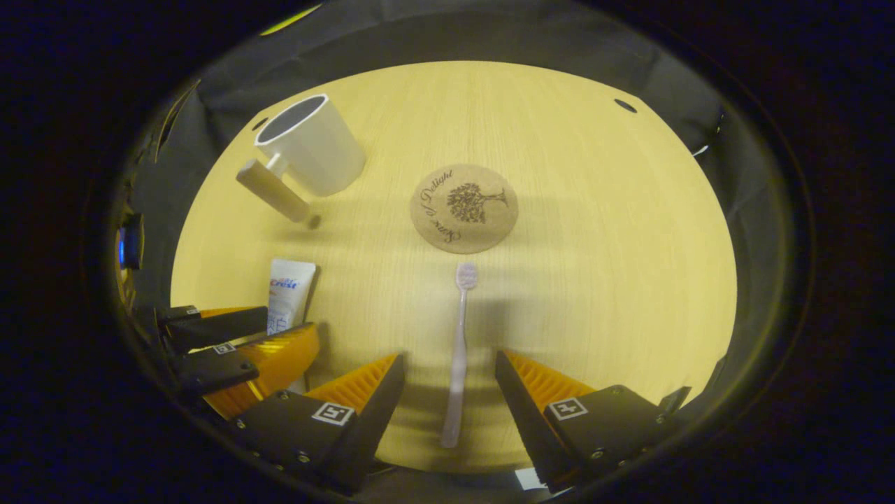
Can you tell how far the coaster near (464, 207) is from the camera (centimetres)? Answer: Roughly 17.4 cm from the viewpoint.
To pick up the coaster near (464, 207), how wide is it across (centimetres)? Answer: Maybe 8.7 cm.
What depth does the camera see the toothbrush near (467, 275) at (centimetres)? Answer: Around 15.9 cm.
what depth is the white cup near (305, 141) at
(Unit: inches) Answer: About 4.7 in.
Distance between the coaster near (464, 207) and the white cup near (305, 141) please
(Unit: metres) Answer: approx 0.141 m
